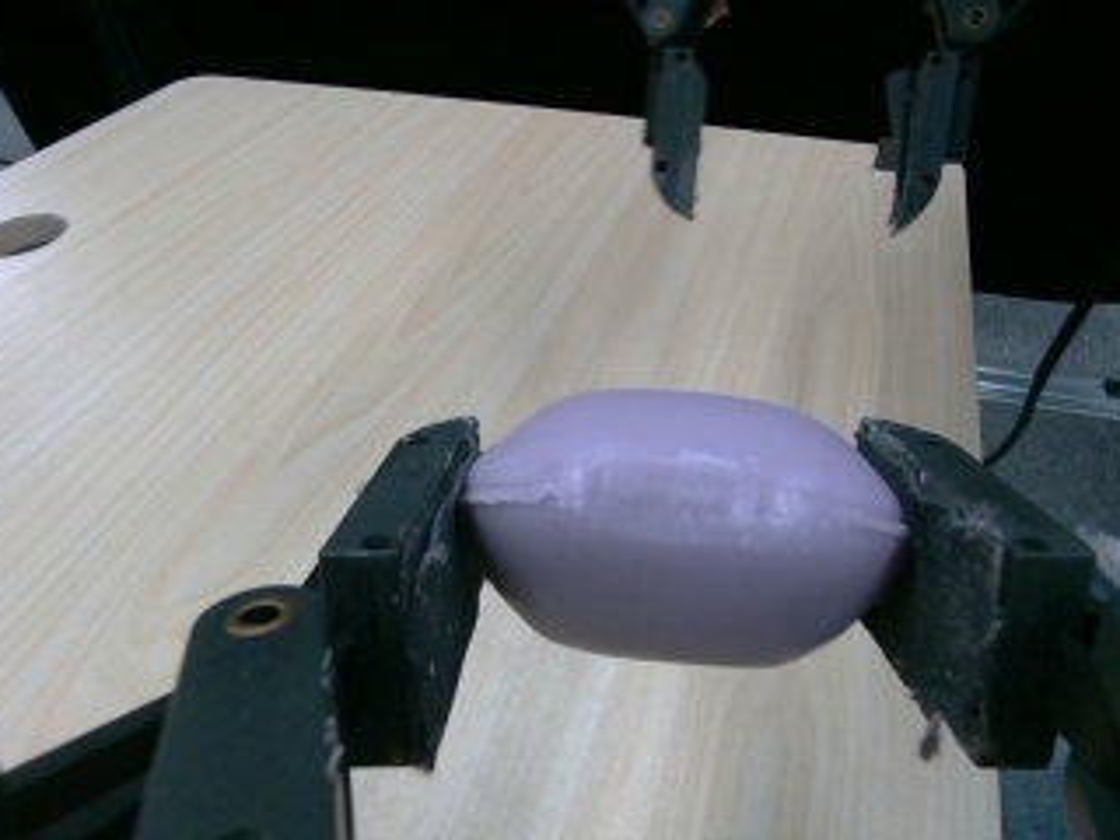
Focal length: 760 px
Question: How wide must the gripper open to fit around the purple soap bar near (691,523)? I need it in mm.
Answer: Approximately 31 mm.

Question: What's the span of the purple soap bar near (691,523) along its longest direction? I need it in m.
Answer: Approximately 0.047 m.

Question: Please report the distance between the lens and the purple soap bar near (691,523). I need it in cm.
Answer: Approximately 7.9 cm.

